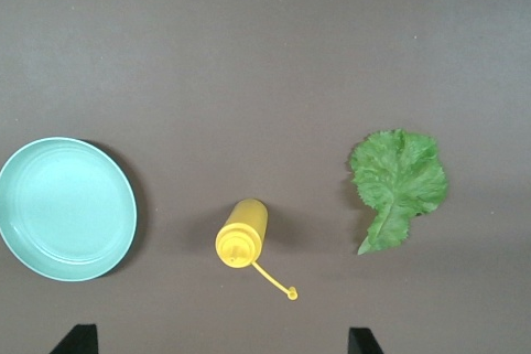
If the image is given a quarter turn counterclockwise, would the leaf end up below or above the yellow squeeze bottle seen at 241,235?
Above.
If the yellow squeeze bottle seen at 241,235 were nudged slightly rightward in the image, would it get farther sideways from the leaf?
No.
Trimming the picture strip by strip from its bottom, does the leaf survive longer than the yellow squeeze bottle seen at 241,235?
Yes.
